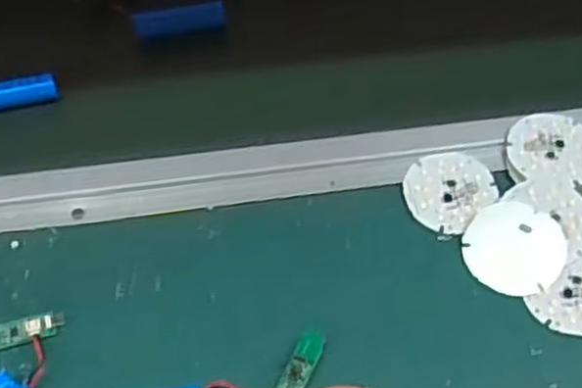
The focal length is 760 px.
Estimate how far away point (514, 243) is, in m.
0.47
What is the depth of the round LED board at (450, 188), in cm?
49.9
